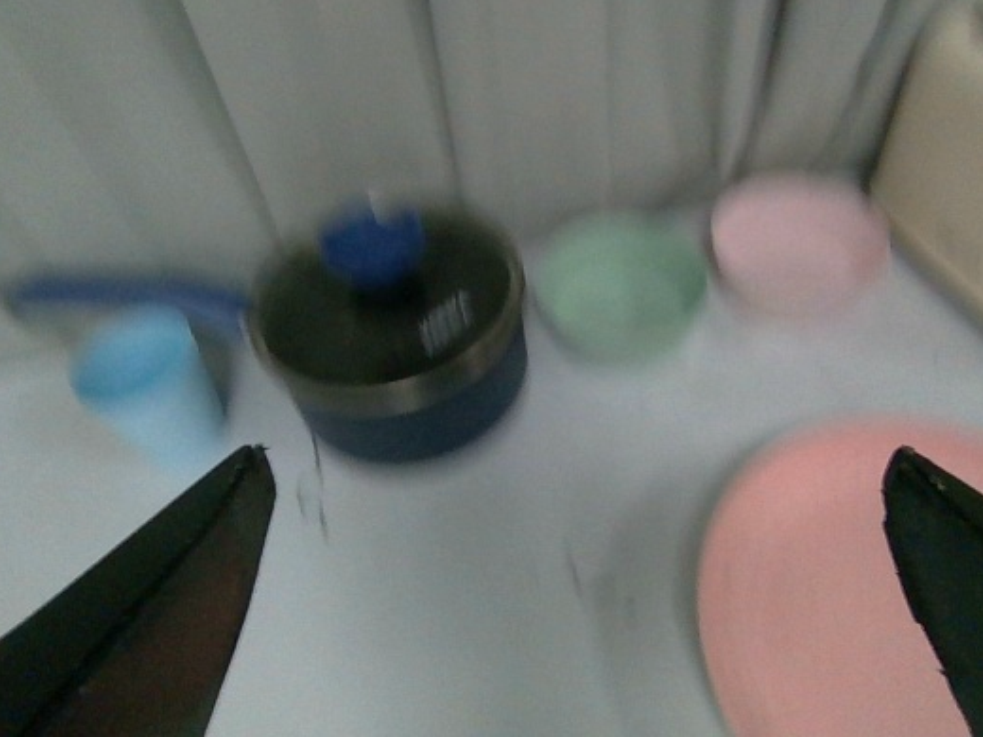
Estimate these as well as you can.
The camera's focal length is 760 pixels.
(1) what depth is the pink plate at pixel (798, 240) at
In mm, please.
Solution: 561
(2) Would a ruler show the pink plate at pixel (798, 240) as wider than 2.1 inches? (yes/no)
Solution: Yes
